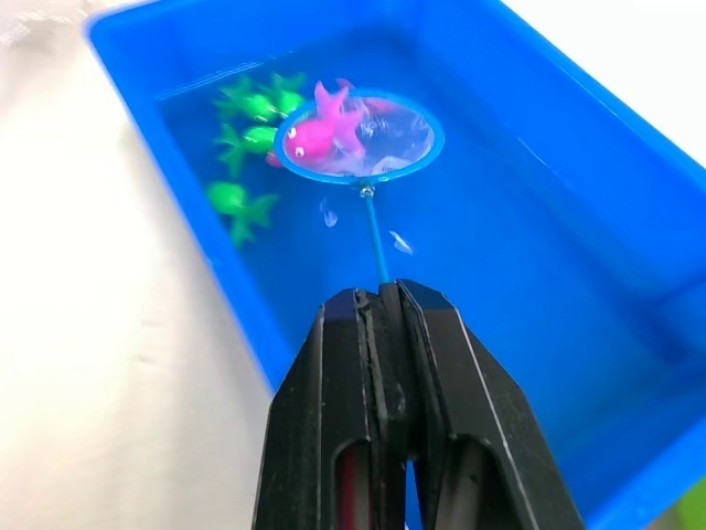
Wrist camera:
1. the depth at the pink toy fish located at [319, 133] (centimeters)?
Roughly 21.1 centimeters
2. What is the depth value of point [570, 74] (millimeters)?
Roughly 213 millimeters
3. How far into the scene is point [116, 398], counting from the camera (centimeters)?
Roughly 21.3 centimeters
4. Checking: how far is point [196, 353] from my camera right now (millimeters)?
Roughly 221 millimeters
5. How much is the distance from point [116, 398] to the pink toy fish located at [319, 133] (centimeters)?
Roughly 16.5 centimeters
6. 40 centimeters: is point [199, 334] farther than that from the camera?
No
